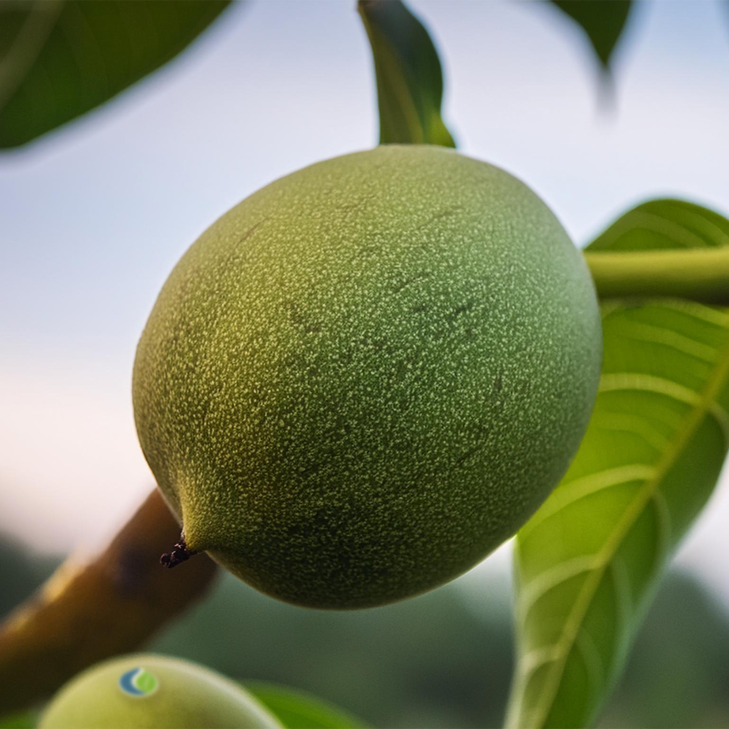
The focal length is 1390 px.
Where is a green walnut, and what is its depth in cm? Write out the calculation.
Location: (367, 375)
Opposite edges: (174, 557), (552, 212)
Span in pixels = √((552 − 174)² + (557 − 212)²) = 512 px
Actual span ≈ 5.1 cm
Distance = focal length × actual span ÷ span in pixels = 1390 × 5.1 ÷ 512 = 13.8 cm
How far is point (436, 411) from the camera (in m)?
0.14
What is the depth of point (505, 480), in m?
0.14
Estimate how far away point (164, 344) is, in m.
0.14
